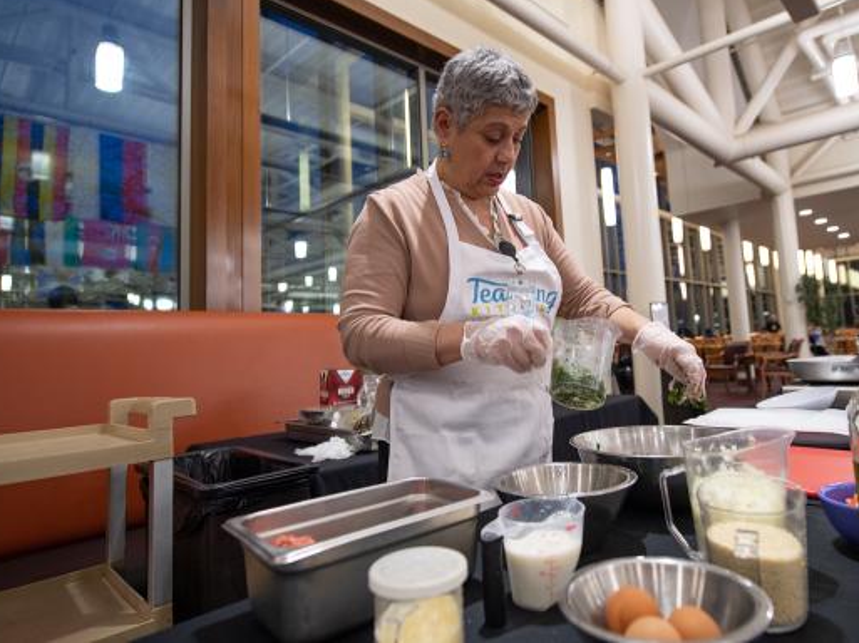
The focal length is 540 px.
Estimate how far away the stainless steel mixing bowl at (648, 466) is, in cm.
103.6
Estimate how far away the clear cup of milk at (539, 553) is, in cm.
62.5
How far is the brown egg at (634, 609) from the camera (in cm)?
47.8
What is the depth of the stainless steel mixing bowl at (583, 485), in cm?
91.4
